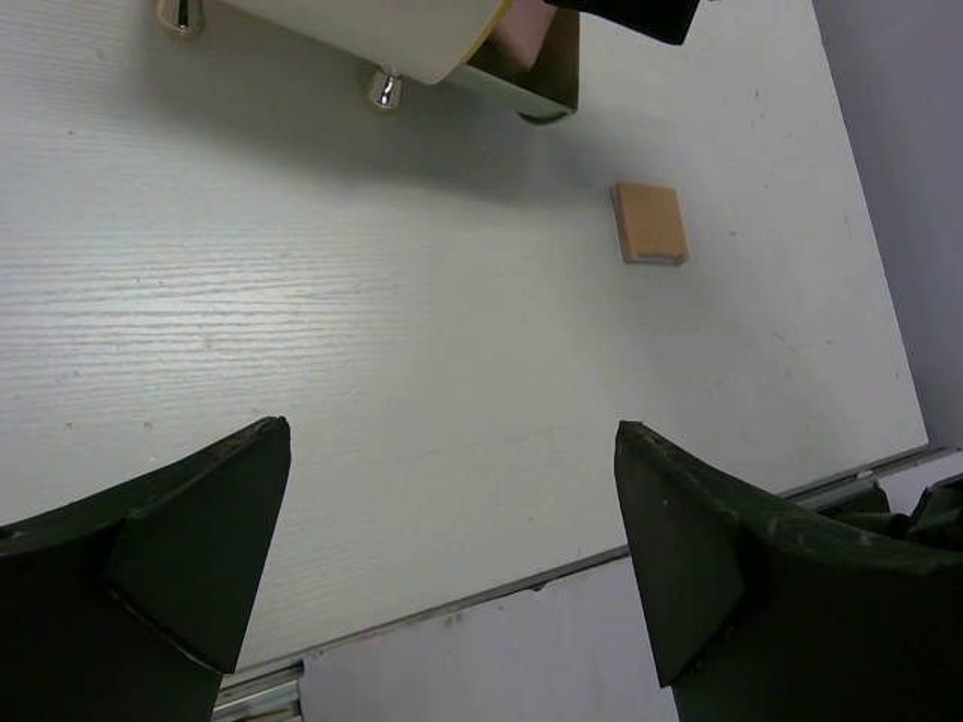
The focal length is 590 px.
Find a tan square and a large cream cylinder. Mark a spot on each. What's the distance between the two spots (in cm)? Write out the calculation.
Tan square: pixel (647, 209), depth ≈ 49.9 cm
Large cream cylinder: pixel (423, 38), depth ≈ 29.4 cm
Offset in the image plane ≈ 17.7 cm
Depth offset = 49.9 - 29.4 = 20.5 cm
Total distance = √(offset in the image plane² + depth offset²) = √(17.7² + 20.5²) = 27.1 cm
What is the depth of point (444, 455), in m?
0.381
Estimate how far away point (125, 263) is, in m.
0.314
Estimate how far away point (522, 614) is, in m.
0.381
